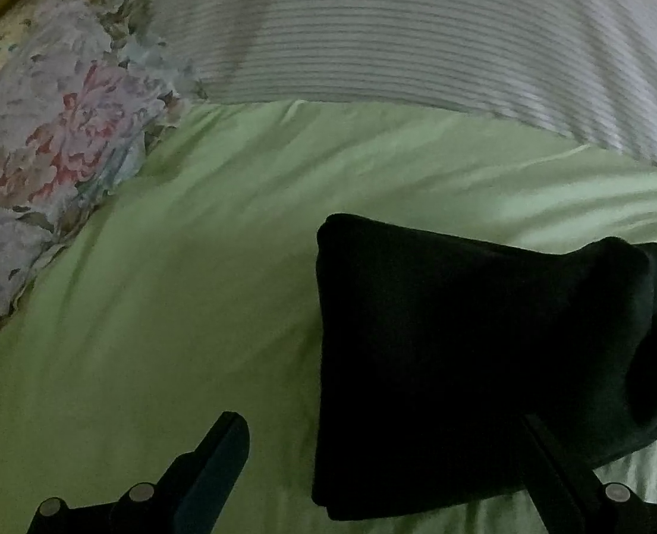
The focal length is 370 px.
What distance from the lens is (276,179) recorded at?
30.8cm

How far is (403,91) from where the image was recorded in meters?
0.378

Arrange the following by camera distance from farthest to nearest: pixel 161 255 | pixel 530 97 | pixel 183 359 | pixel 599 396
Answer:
1. pixel 530 97
2. pixel 161 255
3. pixel 183 359
4. pixel 599 396

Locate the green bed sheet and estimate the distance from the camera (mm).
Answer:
(149, 333), 225 mm

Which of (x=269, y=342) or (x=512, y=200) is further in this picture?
(x=512, y=200)

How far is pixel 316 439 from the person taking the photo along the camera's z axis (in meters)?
0.177

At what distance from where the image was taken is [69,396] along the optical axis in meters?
0.196

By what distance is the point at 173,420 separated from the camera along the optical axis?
0.186 meters

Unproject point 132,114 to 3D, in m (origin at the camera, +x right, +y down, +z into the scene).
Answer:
(-0.235, -0.184, 0.366)

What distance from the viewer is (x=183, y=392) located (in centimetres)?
19.7

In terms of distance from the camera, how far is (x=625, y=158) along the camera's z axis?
32.8cm

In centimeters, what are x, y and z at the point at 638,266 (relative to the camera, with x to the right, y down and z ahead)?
(16.8, -0.7, 15.0)

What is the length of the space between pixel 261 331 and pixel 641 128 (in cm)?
47.5

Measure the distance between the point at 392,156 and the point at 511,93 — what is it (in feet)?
0.542

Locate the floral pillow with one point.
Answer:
[24, 154]

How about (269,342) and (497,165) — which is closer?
(269,342)

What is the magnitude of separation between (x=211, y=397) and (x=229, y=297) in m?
0.069

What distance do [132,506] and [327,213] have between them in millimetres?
242

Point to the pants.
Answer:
(464, 368)

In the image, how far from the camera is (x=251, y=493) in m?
0.159
